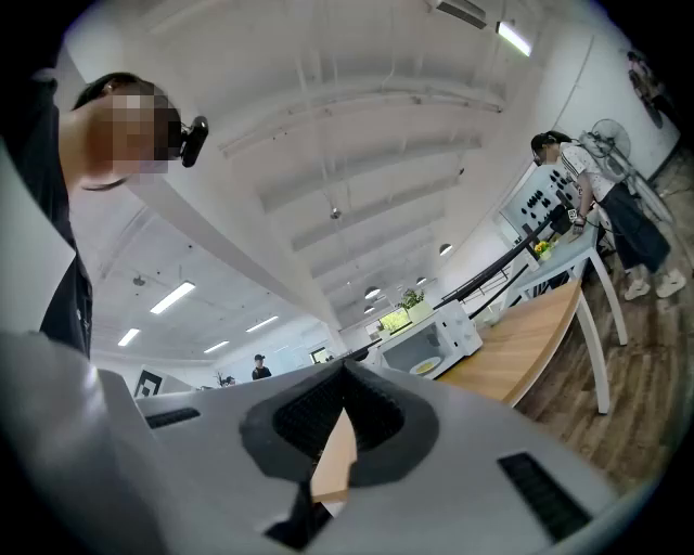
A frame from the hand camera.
Is it more than 10 m from the camera to pixel [363, 280]? no
If I drew a straight line from pixel [297, 184] to pixel [283, 364], how long would it be in m? Use a full sentence. Pixel [297, 184] and pixel [283, 364] sit about 4.84 m from each other.
What's nearer the camera in this picture, the microwave or pixel [392, 274]? Use a full sentence. Of the microwave and pixel [392, 274], the shallower in depth is the microwave.
Tell which is farther away: pixel [351, 168] or the plate. Use a full sentence. Between pixel [351, 168] and the plate, the one lying at greater depth is pixel [351, 168].
